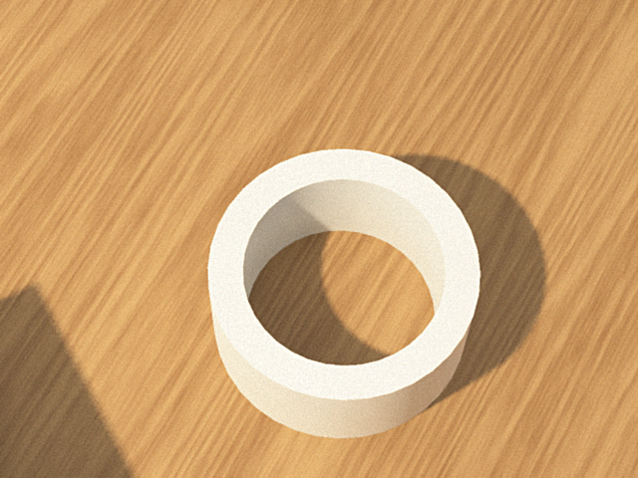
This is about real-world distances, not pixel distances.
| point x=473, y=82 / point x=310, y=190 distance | 0.109m. |
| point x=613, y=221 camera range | 0.650m. |
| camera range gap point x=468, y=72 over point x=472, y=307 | 0.096m. |
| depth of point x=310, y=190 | 0.607m. |
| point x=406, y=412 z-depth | 0.601m. |
